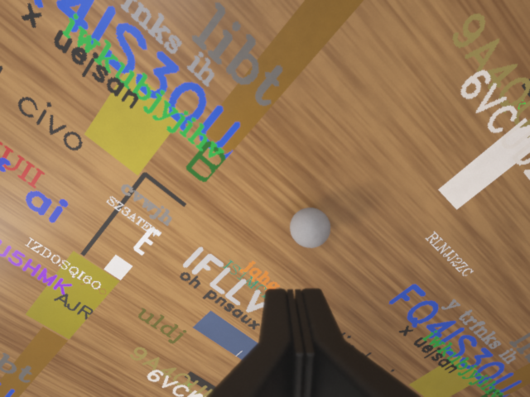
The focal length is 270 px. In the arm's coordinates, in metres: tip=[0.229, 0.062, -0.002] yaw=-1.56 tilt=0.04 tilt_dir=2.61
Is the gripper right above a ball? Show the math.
Ball: pixel (310, 227)
Going straight down, the gripper lands at: (281, 210)
Offset right in the image ≈ 0.017 m
Offset up in the image ≈ -0.001 m
Image right, in the arm's axes = (cos(yaw), sin(yaw)) = (cos(-1.56), sin(-1.56)) = (0.011, -1.000)
Image up, in the arm's axes = (-sin(yaw), cos(yaw)) = (1.000, 0.011)
Move = offset right · image right + offset up · image up = 0.017 · (0.011, -1.000) + (-0.001) · (1.000, 0.011) = (-0.001, -0.017) m
Goal = tip + move = (0.229, 0.062) + (-0.001, -0.017) = (0.228, 0.045) m
Distance to move = √((-0.001)² + (-0.017)²) = 0.017 m
Lined up (within 0.02 m)? 0.017 < 0.02, so yes
